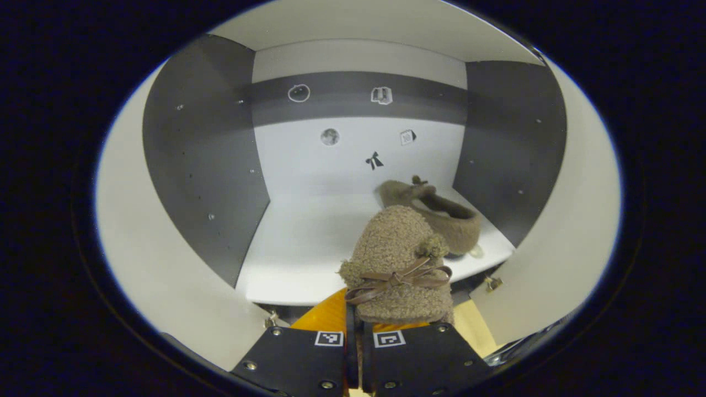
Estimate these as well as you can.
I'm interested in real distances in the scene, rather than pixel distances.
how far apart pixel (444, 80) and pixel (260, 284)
60.0 centimetres or so.

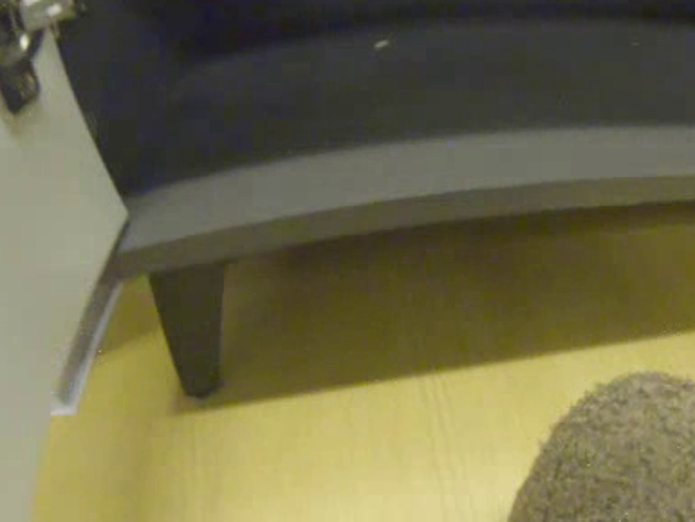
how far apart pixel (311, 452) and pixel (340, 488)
2.2 centimetres or so.

